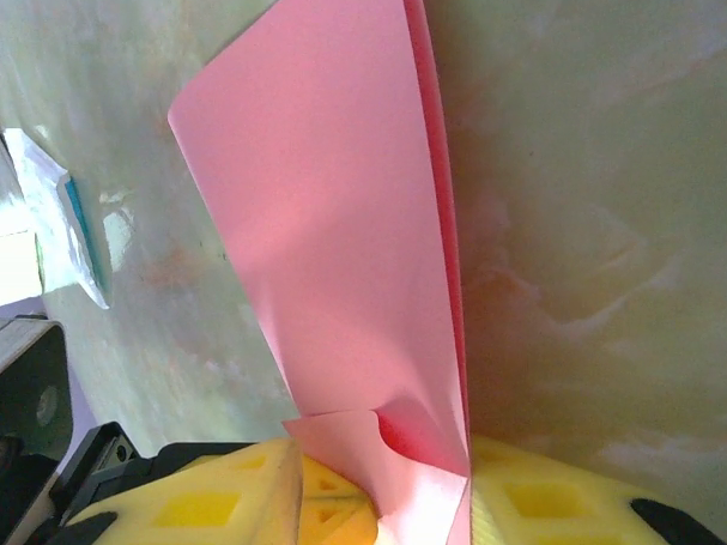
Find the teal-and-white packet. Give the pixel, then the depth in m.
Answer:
[66, 230], 0.315 m

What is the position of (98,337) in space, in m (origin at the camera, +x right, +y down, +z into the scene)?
(-0.228, 0.056, 0.398)

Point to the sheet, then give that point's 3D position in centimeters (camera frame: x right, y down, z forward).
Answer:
(335,224), at (-0.6, -1.1, 10.8)

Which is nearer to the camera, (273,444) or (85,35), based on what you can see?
(273,444)

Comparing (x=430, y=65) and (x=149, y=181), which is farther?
(x=149, y=181)

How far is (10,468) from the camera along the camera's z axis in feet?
0.371

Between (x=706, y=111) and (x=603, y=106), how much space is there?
0.012m

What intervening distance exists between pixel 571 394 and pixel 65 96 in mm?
270

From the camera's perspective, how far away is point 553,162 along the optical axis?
0.070 meters

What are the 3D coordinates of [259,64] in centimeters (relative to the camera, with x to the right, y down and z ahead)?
(-2.4, -4.9, 10.8)

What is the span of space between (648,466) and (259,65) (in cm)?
11.2

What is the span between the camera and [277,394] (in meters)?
0.171

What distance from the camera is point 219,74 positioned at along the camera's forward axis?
121 millimetres

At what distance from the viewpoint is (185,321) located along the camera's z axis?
21.9 centimetres

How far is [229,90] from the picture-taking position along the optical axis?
120 mm

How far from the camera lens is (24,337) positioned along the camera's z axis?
0.114m

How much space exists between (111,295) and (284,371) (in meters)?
0.212

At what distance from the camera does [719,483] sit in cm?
6.9

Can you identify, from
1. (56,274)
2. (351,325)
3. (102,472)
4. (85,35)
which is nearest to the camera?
(351,325)
